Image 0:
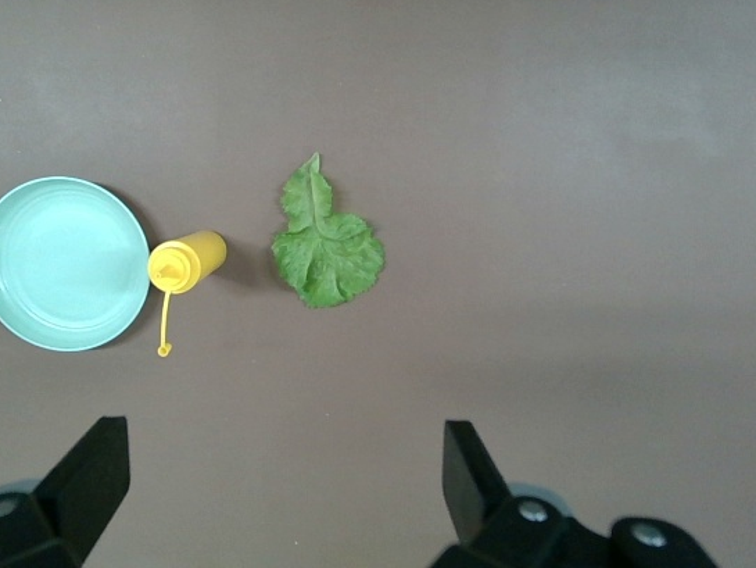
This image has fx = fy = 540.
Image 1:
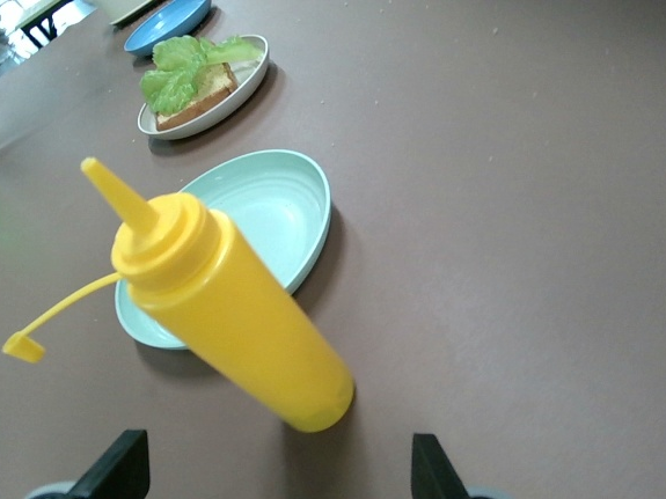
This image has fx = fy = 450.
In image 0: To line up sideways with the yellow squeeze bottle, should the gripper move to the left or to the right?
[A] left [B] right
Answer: A
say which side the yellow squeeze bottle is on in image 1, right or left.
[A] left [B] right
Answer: A
